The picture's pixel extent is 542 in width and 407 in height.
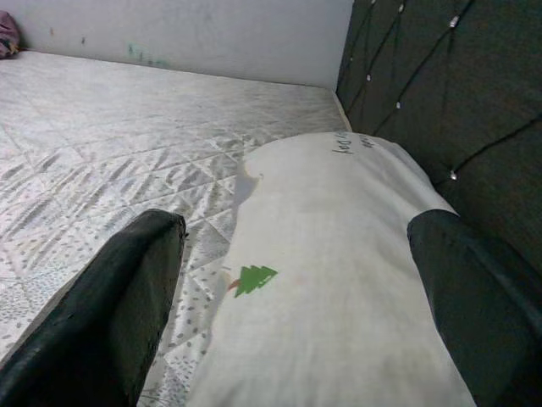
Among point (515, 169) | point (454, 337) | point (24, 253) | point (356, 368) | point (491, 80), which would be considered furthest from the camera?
point (24, 253)

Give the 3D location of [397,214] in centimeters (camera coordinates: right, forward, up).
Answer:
(14.3, 39.2, -1.5)

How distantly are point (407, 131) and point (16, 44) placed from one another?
1417 mm

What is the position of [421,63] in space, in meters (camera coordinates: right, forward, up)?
(0.272, 0.626, 0.251)

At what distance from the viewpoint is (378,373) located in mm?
263

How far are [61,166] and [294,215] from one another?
0.555 m

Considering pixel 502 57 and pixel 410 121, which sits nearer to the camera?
pixel 502 57

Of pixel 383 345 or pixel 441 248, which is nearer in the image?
pixel 441 248

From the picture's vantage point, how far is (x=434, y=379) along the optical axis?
0.834 feet

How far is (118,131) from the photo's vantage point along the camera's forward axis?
0.859m

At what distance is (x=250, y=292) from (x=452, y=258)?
0.280 metres

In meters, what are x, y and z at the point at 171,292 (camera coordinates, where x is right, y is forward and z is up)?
(-0.028, 0.095, -0.025)

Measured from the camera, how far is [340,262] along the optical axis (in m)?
0.335

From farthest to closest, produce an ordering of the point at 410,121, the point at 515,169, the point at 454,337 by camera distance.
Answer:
the point at 410,121 → the point at 515,169 → the point at 454,337

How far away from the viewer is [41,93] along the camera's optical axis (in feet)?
3.320

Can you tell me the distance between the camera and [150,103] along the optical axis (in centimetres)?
104.1

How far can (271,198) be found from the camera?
45.6 centimetres

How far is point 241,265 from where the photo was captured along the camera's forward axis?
1.246 ft

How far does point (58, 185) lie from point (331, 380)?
2.028 feet

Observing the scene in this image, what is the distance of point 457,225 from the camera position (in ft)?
0.280

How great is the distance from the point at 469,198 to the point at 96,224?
566mm

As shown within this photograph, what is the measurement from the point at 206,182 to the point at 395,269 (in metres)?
0.481
